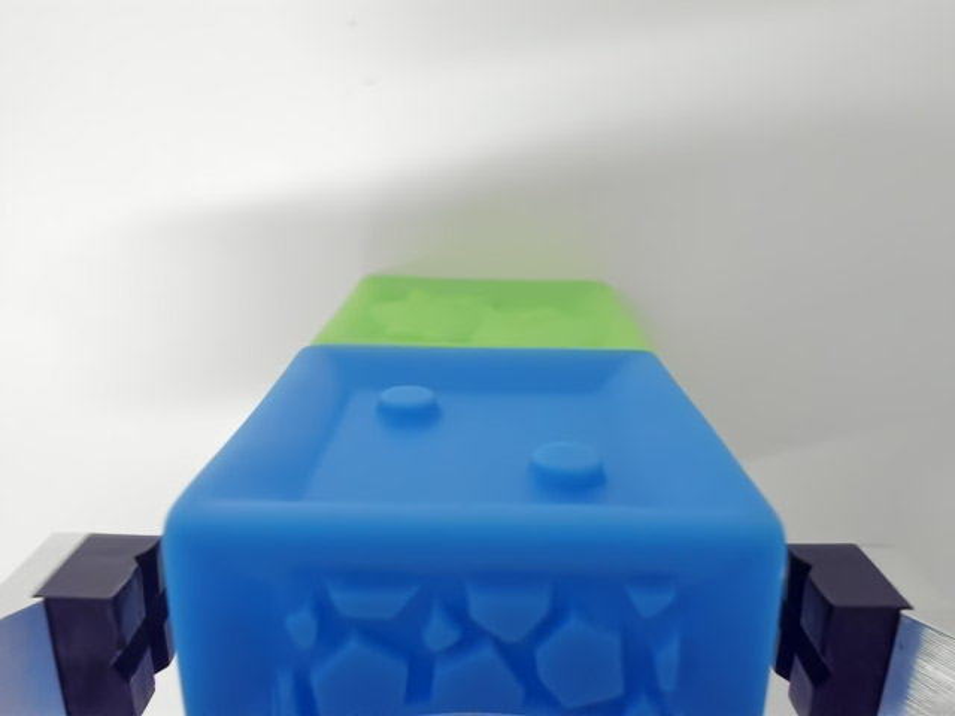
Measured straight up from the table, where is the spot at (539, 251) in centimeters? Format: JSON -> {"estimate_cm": 0.0}
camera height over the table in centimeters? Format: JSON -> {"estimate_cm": 16.6}
